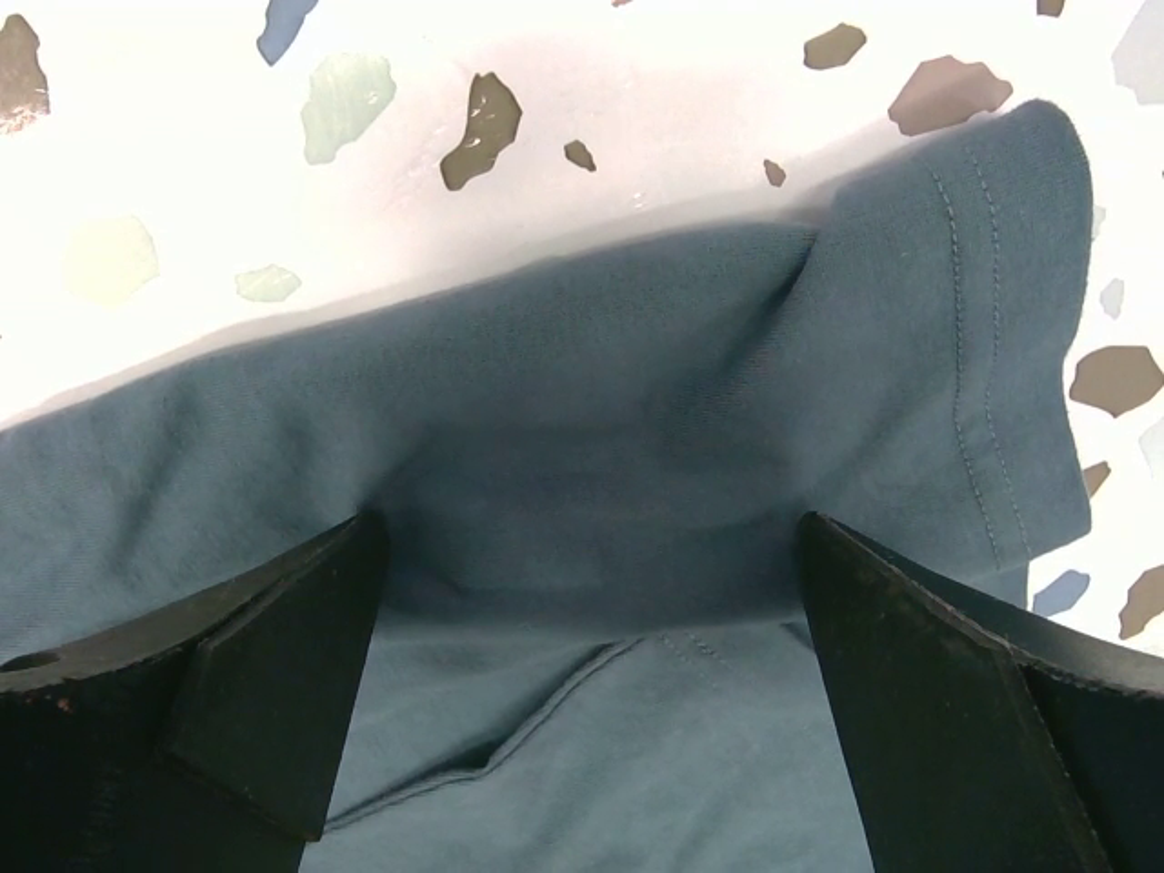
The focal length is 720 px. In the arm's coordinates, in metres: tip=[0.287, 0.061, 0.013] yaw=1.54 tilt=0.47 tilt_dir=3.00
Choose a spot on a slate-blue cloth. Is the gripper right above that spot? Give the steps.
Slate-blue cloth: at (592, 441)
Going straight down, the gripper lands at: (589, 533)
Offset right in the image ≈ 0.000 m
Offset up in the image ≈ 0.022 m
Image right, in the arm's axes = (cos(yaw), sin(yaw)) = (cos(1.54), sin(1.54)) = (0.031, 1.000)
Image up, in the arm's axes = (-sin(yaw), cos(yaw)) = (-1.000, 0.031)
Move = offset right × image right + offset up × image up = 0.000 × (0.031, 1.000) + 0.022 × (-1.000, 0.031) = (-0.022, 0.001) m
Goal = tip + move = (0.287, 0.061) + (-0.022, 0.001) = (0.265, 0.062) m
Distance to move = √((-0.022)² + 0.001²) = 0.022 m
Lined up (within 0.02 m)? 0.022 ≥ 0.02, so no
